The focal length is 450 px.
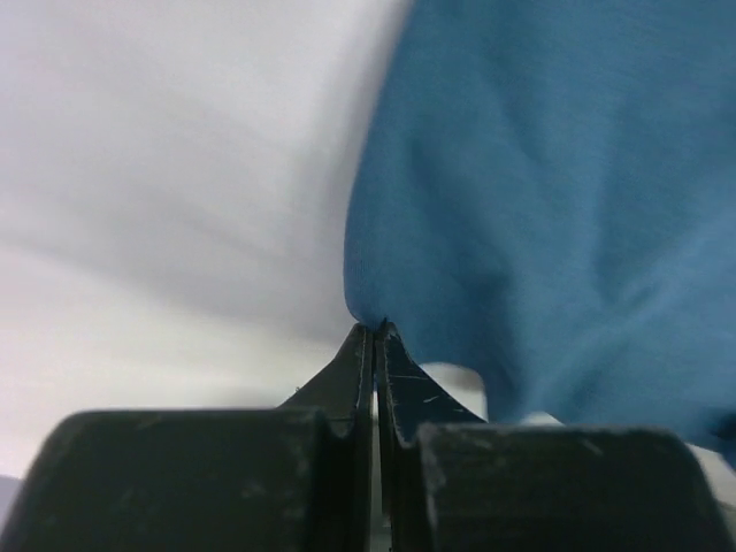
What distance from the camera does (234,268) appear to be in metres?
0.147

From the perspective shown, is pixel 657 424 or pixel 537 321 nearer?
pixel 537 321

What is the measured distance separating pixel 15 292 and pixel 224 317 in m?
0.074

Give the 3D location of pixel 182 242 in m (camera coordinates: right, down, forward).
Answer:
(-0.060, -0.011, 0.140)

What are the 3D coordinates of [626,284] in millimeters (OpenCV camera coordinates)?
(81, 3, 144)

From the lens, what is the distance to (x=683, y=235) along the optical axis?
130mm

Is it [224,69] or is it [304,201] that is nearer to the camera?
[224,69]

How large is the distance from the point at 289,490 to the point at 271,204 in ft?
0.349

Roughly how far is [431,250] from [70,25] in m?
0.106

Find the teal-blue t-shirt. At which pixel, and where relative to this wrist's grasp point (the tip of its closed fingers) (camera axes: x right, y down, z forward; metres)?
(552, 207), offset (0.051, -0.039, -0.020)

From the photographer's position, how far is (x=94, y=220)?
5.30 inches

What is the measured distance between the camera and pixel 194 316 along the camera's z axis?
165mm

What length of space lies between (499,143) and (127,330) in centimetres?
15.1

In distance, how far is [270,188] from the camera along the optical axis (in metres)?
0.125

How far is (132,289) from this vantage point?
0.156 m

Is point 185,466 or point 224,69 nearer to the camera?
point 185,466

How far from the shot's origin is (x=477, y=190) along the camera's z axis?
0.414ft

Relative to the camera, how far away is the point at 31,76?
0.343 feet
